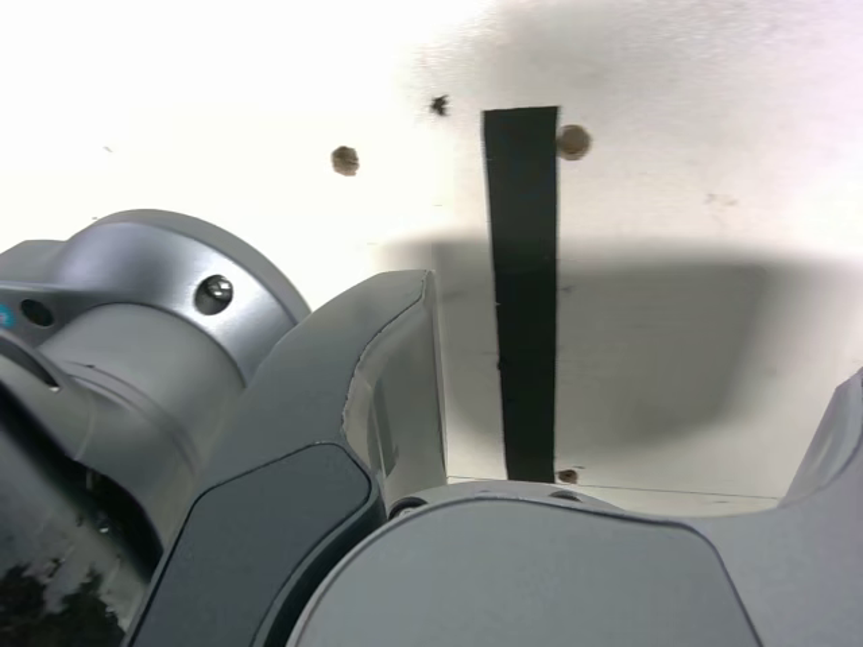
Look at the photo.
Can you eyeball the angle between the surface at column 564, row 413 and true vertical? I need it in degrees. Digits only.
90
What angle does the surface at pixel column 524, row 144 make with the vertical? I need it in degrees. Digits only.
89
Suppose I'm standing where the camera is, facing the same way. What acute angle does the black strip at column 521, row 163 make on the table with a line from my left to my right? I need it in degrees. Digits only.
83
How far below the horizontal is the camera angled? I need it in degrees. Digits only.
53
